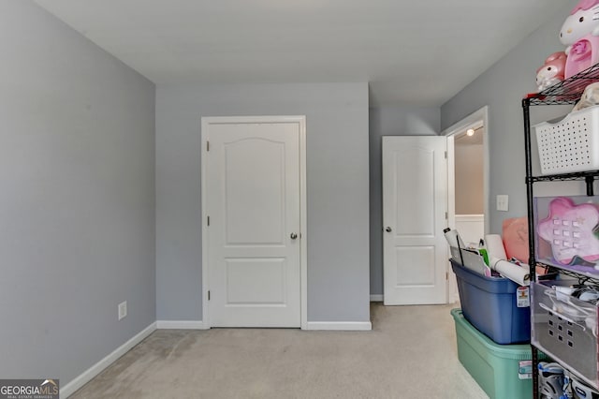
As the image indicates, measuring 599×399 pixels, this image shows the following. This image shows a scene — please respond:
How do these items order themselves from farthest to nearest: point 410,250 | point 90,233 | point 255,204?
point 410,250 > point 255,204 > point 90,233

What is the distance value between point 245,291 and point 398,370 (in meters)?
1.49

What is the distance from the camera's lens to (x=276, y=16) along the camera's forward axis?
71.4 inches

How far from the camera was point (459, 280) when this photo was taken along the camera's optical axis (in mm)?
2178

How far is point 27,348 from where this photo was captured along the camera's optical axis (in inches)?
64.6

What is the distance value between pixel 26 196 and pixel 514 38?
3249 mm

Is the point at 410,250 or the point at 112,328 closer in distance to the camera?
the point at 112,328

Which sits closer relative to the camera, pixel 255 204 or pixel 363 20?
pixel 363 20

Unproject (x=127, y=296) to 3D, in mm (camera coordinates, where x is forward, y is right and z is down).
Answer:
(2471, -1437, 811)

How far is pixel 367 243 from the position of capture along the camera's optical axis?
2.82 metres

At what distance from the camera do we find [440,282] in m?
3.47

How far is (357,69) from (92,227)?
241cm

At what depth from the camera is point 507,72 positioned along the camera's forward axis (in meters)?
2.27

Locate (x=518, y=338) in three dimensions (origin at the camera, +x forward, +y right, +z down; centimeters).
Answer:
(179, 133, 84)

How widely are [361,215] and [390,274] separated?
110 cm

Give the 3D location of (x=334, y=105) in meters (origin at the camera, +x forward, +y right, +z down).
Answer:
(2.82, 0.33, -0.90)

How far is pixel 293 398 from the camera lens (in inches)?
73.6

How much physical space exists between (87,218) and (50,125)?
65 centimetres

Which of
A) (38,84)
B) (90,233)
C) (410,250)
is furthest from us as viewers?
(410,250)

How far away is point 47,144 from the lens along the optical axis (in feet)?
5.78

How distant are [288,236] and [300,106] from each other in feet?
4.13

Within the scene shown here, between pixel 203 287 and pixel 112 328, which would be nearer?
pixel 112 328

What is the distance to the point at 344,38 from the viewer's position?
2074 millimetres
